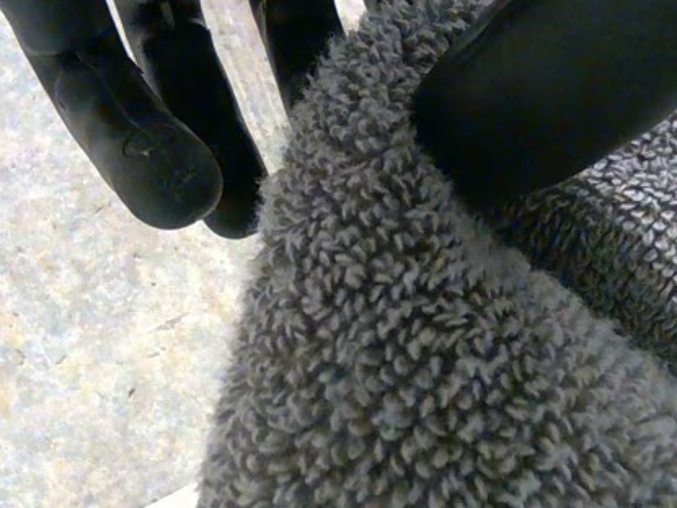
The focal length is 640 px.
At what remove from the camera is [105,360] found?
57.4 cm

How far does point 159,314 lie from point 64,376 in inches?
3.71

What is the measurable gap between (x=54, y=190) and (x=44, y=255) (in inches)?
2.26

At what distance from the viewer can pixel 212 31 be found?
0.606 m

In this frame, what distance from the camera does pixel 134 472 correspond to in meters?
0.581

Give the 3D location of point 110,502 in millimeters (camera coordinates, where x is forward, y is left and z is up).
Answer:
(575, 201, -219)

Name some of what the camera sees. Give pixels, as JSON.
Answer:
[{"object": "looped cloth", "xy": [488, 414]}]

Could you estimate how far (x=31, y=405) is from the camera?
55.6 cm

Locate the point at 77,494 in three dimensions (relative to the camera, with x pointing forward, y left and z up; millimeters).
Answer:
(567, 227, -209)

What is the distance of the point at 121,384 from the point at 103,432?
1.71 inches

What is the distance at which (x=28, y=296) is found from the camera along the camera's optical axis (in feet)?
1.824

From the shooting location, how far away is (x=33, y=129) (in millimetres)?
557

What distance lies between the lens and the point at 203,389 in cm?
60.0

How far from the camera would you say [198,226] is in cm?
60.1

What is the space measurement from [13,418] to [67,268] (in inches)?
5.26
